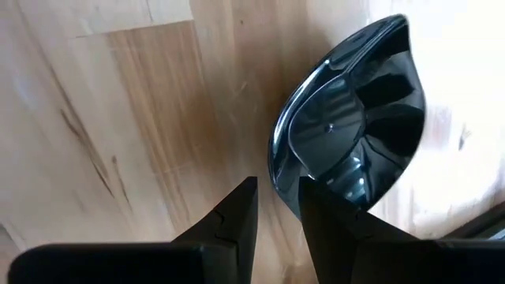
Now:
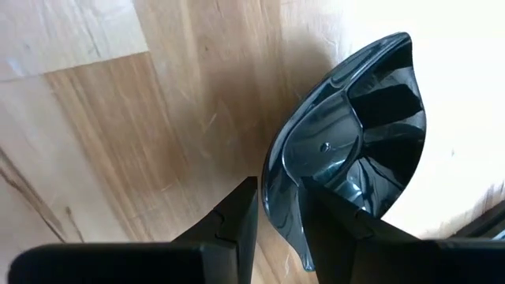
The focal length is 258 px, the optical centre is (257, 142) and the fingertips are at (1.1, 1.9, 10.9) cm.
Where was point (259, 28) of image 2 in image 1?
[287, 4]
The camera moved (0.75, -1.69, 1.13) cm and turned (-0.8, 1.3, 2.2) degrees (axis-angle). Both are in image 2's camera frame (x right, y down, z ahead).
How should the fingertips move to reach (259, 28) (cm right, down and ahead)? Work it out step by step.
Match in image 1: (287, 4)
Lens distortion: small
With the camera's turn undone = (287, 4) rotated by (0.8, -1.3, -2.2) degrees = (276, -1)
Parallax in y = -1 - 28 = -29 px
Pixels from centre = -1 - 142 = -143 px
Depth = (focal length · move down - pixels from centre · move ahead) / parallax = (258 · (-1.69) - (-143) · 1.13) / (-29) = (-436.02 - (-161.59)) / (-29) = -274.43 / (-29) = 9.5 cm
Right of the camera = (x - centre x) · depth / focal length = (259 - 257) · 9.5 / 258 = 0.1 cm
Down from the camera = (y - centre y) · depth / focal length = (28 - 142) · 9.5 / 258 = -4.2 cm
From the fingertips = (right, down, depth) - fingertips = (0.1, -4.2, 9.5) - (1.1, 1.9, 10.9) = (-1.0, -6.1, -1.4) cm
Is that point where the fingertips would close? no
